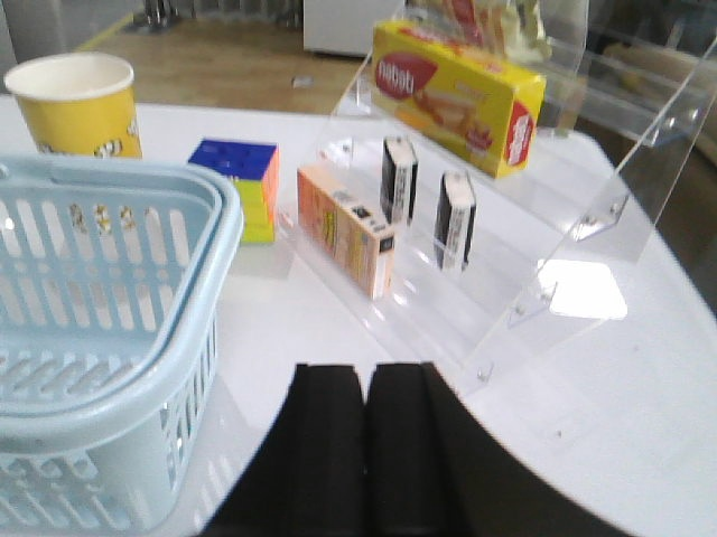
The surface at (670, 490) has a depth from the camera of 0.423 m.
The image puts the surface at (70, 357) at a depth of 0.485 m.
Relative to the surface at (435, 388), the surface at (36, 511) is further back by 0.239 m.
In the depth comparison of the surface at (459, 219) and the surface at (604, 283), the closer one is the surface at (459, 219).
In this image, the depth of the surface at (36, 454) is roughly 0.239 m.
The 3D distance between the surface at (70, 357) and the surface at (36, 454) comes to 0.271 m.
